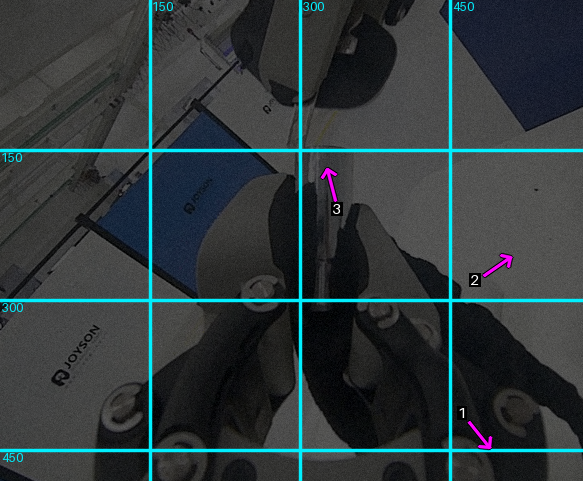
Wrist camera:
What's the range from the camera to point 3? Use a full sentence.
The distance from the camera to point 3 is 0.115m.
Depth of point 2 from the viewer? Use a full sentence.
Point 2 appears at a camera distance of 0.431m.
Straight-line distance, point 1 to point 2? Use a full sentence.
In the real scene, point 1 and point 2 are separated by 0.427m, point to point.
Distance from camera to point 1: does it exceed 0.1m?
No
